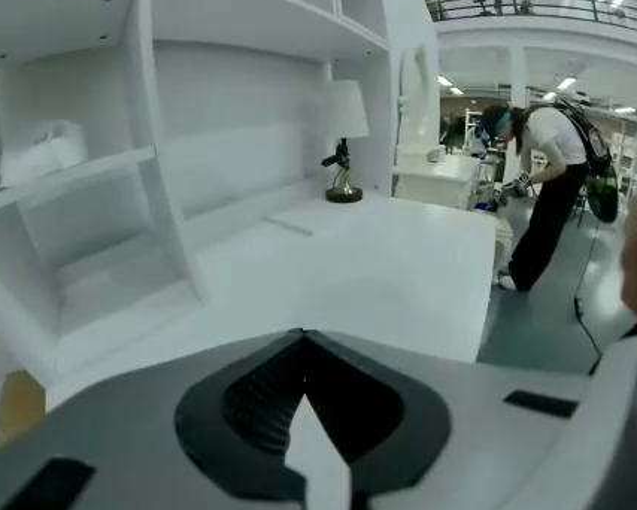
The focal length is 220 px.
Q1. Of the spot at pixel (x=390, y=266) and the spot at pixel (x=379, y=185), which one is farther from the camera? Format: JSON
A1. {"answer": "spot at pixel (x=379, y=185)"}

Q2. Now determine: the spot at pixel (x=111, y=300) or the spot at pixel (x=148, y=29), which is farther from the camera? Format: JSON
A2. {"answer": "spot at pixel (x=111, y=300)"}

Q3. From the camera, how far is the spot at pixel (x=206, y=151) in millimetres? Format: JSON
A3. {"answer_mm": 516}

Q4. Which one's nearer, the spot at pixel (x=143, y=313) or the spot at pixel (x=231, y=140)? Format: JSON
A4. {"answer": "spot at pixel (x=143, y=313)"}

